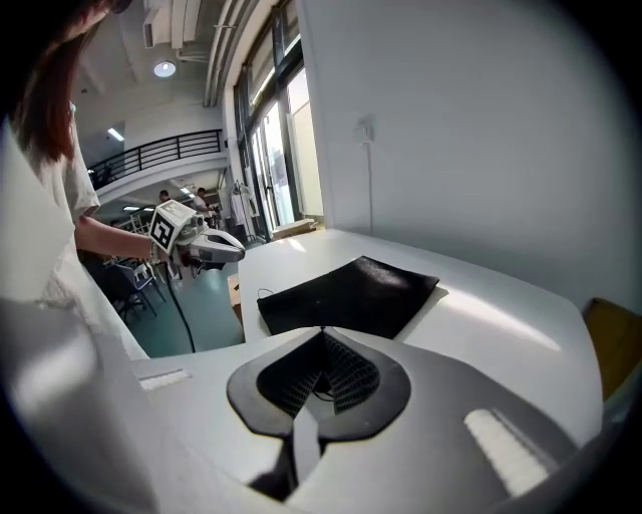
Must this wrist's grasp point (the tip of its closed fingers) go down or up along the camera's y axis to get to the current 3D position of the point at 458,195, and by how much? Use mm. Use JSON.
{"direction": "up", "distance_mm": 257}

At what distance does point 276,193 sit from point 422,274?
2.492 m

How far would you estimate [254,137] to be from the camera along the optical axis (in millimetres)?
2575

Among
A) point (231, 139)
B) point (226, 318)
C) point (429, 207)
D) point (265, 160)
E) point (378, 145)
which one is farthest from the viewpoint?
point (231, 139)

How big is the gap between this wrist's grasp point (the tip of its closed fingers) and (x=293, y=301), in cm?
23.3

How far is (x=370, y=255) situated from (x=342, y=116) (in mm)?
780

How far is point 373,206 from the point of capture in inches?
29.30

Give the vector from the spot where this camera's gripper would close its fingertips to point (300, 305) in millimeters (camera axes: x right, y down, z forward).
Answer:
(-40, 64, 205)

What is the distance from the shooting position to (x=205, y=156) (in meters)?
3.761

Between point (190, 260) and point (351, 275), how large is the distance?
378 mm

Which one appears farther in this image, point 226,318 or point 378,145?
point 226,318

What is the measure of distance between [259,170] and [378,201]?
2.868 m

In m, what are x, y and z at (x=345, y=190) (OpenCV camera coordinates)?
(0.138, -0.360, 0.855)

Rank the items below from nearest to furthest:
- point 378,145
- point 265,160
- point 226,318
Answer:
point 378,145 < point 226,318 < point 265,160

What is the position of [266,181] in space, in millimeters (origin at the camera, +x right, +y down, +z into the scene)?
(-992, -1238, 2457)

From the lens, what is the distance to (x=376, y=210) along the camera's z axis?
73.8cm

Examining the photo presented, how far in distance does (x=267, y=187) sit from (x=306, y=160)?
1203 mm

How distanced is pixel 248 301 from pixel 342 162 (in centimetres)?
84.1

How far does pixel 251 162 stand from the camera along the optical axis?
9.578 feet

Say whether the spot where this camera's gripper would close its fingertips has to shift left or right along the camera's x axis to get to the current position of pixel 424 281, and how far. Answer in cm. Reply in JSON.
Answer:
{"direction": "right", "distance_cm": 24.9}

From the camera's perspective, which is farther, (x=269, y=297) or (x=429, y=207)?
(x=429, y=207)

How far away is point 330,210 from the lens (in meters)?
1.001

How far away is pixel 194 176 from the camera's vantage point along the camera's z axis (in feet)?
12.567

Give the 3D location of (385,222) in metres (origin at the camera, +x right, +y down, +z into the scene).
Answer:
(0.318, -0.143, 0.719)

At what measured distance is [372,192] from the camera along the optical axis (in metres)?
0.723

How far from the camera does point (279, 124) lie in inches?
64.59

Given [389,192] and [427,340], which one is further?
[389,192]
